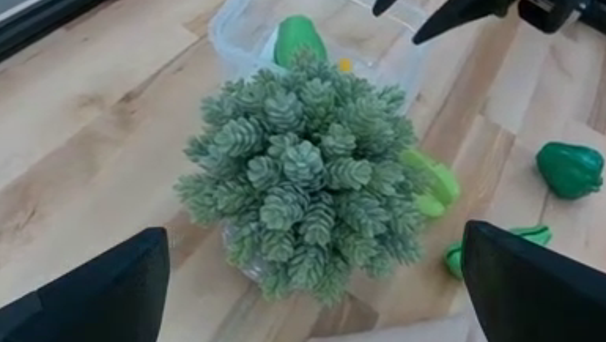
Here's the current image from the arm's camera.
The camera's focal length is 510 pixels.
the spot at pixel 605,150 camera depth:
559 millimetres
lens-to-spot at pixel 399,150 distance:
312 millimetres
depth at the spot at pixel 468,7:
400 millimetres
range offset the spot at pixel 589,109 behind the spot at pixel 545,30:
180 millimetres
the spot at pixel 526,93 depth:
579 millimetres
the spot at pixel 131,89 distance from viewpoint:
421 millimetres
